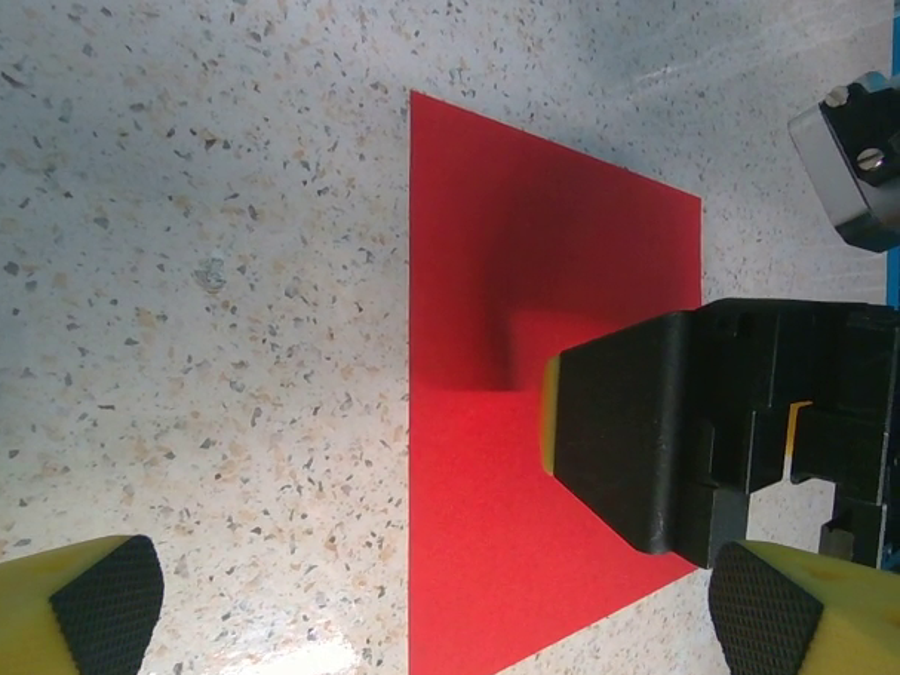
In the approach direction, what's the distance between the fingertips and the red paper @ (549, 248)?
The red paper @ (549, 248): 6.0in.
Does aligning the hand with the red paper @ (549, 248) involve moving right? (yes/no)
yes
